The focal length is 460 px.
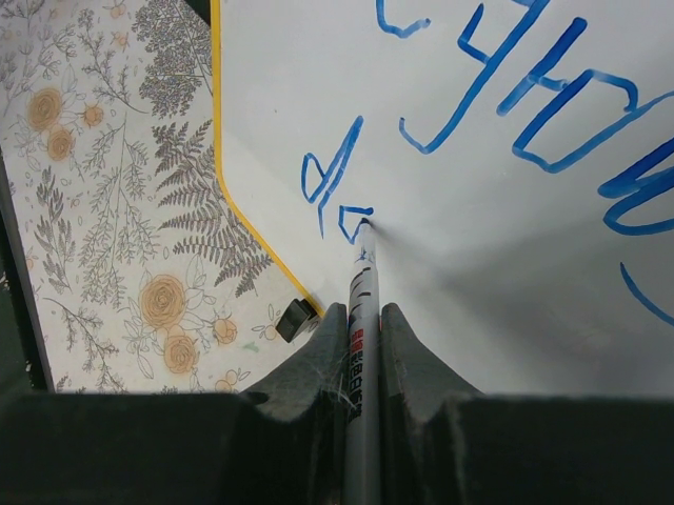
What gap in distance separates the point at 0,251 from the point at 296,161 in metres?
0.326

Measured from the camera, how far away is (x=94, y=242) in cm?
37.2

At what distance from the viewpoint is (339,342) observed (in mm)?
104

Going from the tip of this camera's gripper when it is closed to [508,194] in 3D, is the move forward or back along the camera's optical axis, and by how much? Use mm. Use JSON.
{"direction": "back", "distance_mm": 18}

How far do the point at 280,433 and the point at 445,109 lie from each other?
0.118 m

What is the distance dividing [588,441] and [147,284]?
356 mm

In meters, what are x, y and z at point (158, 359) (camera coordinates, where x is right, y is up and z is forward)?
(-0.128, -0.077, 0.336)

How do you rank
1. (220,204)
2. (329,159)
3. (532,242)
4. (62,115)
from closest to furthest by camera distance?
(532,242) < (329,159) < (220,204) < (62,115)

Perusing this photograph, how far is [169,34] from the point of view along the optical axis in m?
0.377

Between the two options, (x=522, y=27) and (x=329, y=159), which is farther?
(x=329, y=159)

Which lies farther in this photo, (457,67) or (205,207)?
(205,207)

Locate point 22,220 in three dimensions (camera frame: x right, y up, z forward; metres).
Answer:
(-0.266, 0.027, 0.402)

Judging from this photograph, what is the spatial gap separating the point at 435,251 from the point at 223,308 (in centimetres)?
19.9

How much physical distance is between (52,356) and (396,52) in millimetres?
363

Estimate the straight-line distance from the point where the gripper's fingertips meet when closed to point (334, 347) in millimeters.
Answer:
50

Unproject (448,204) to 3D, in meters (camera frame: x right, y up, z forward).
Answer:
(0.037, 0.016, 0.151)

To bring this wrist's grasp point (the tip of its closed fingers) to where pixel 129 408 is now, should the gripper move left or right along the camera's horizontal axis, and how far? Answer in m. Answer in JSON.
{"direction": "left", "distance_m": 0.024}

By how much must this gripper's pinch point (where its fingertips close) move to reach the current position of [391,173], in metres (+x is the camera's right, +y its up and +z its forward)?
(0.011, 0.049, 0.017)

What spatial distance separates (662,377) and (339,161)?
133mm

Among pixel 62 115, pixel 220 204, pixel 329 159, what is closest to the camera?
pixel 329 159

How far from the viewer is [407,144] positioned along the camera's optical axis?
153 millimetres

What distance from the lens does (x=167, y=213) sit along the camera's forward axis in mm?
352

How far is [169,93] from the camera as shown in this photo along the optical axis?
368 millimetres

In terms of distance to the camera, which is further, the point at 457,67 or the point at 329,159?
the point at 329,159

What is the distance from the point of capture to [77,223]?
381 millimetres

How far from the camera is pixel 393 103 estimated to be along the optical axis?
0.150 metres

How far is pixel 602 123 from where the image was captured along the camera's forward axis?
10.3 centimetres
